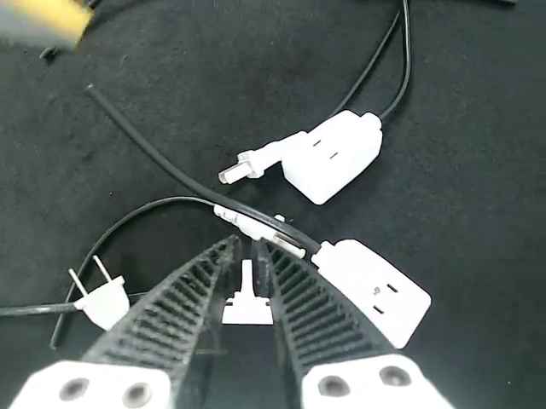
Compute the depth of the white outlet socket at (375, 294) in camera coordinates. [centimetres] 17.7
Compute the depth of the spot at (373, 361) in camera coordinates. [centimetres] 8.0
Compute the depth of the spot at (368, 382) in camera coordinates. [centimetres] 7.6
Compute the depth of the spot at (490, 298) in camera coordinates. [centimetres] 19.4
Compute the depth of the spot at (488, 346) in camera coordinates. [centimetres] 18.8
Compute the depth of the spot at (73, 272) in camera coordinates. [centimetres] 20.5
